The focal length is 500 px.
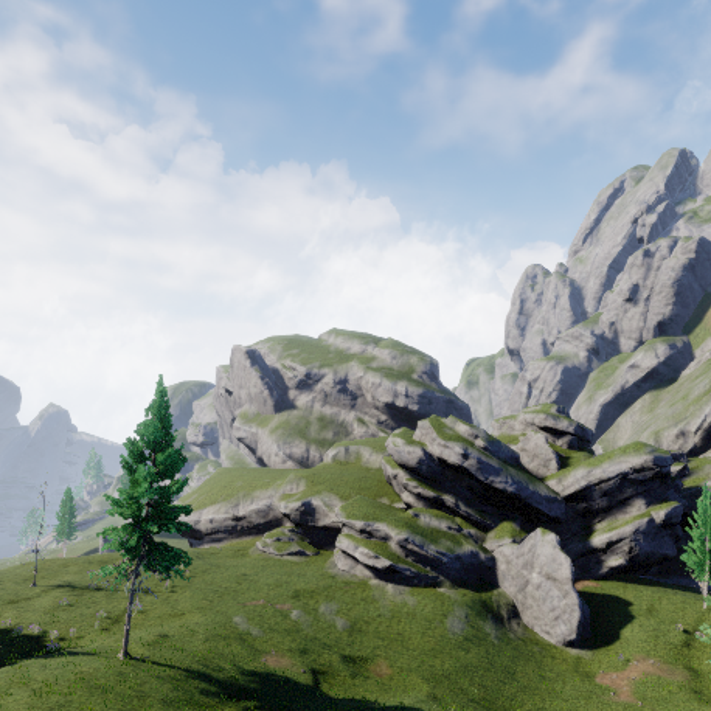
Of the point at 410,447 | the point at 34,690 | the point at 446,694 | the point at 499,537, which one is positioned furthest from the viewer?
the point at 410,447

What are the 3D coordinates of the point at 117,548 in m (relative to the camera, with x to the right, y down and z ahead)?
(-12.25, 10.08, 24.18)

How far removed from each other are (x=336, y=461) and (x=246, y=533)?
14.9m

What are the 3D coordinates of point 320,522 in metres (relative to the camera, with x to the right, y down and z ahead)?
(-3.93, 18.78, 53.26)

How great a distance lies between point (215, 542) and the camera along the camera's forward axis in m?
56.9

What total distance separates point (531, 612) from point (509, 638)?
14.4 feet

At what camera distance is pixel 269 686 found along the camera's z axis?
85.5ft

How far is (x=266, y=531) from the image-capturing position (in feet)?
184

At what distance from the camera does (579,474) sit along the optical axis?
167 feet

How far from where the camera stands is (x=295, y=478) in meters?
58.4

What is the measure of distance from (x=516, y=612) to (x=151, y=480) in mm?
34445

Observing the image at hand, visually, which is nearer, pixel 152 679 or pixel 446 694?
pixel 152 679

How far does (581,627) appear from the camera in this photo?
3955cm

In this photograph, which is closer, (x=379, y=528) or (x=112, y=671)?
(x=112, y=671)

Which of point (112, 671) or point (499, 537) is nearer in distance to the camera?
point (112, 671)

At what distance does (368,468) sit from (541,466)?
20464 millimetres

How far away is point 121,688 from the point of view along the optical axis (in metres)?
21.9

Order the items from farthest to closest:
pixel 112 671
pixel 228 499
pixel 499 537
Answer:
pixel 228 499 > pixel 499 537 > pixel 112 671

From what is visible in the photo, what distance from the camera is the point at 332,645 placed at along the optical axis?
33147 millimetres

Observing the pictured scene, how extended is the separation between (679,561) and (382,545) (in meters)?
33.3

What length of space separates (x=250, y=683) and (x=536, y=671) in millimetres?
22313

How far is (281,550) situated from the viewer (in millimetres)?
49272

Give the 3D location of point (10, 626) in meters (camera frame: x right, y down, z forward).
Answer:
(-22.48, 17.80, 29.92)
